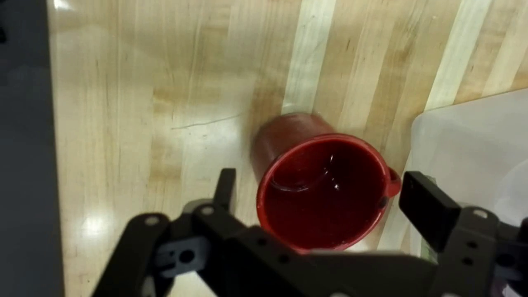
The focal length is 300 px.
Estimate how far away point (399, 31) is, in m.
0.248
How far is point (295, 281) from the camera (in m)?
0.072
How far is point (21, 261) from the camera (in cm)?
132.9
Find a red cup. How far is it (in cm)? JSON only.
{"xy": [328, 185], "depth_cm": 27.8}
